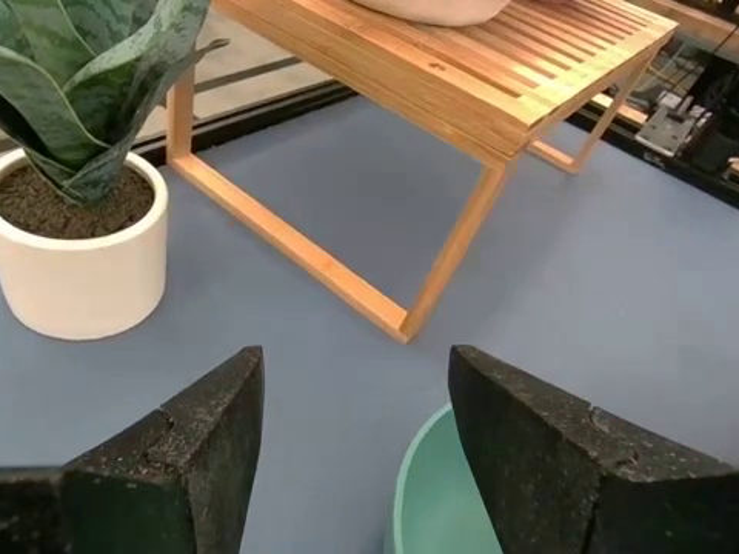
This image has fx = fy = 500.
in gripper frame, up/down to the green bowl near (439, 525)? down: 147 mm
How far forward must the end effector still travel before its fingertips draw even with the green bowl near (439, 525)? approx. 99 mm
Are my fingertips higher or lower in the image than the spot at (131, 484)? higher
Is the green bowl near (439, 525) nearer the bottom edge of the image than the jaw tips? yes
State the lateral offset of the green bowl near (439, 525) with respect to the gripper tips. right: 54 mm
